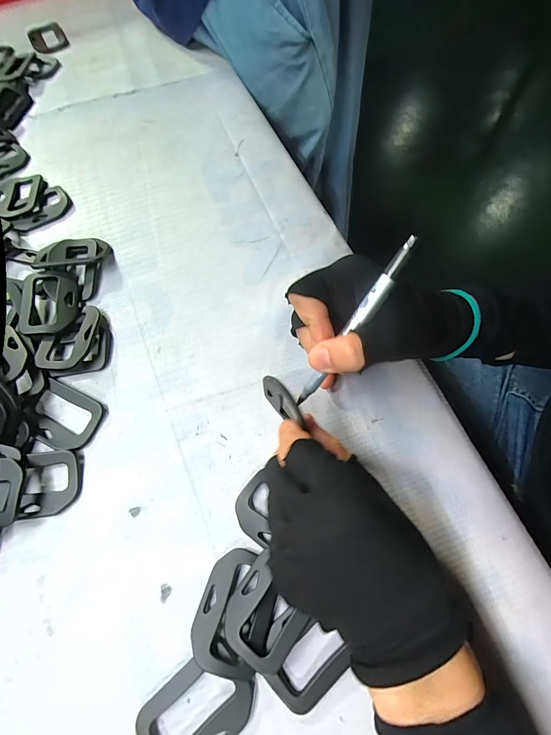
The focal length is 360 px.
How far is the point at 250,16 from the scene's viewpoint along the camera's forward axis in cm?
36.8

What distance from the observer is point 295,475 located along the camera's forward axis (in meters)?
0.170

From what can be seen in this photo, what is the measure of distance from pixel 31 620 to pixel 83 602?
32mm

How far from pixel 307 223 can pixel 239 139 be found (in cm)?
13.7

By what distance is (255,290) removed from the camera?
11.79 inches

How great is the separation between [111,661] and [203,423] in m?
0.144

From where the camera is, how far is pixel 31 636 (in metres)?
0.210

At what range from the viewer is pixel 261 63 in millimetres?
408

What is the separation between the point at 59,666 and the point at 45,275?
27.3 cm

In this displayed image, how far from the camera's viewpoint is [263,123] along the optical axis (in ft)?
1.263

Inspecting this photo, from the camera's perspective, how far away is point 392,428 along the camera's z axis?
0.824 ft

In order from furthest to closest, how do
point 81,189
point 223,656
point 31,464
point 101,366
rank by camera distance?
point 81,189 → point 101,366 → point 31,464 → point 223,656

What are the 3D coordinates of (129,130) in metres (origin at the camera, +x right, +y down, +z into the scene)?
(-0.157, -0.256, 0.383)

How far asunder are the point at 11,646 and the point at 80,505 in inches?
3.18

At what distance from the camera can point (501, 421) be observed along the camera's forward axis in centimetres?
40.2

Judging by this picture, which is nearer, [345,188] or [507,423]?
[507,423]

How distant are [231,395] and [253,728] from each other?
18.7 cm

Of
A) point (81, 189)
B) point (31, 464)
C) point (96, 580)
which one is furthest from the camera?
point (81, 189)

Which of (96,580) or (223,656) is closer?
(223,656)

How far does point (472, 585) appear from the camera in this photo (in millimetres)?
213

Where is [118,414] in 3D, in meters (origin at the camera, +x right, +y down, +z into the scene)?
(-0.116, 0.035, 0.262)

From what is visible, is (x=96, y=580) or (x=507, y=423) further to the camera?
(x=507, y=423)

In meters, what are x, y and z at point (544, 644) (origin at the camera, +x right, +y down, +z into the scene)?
(0.151, 0.155, 0.199)
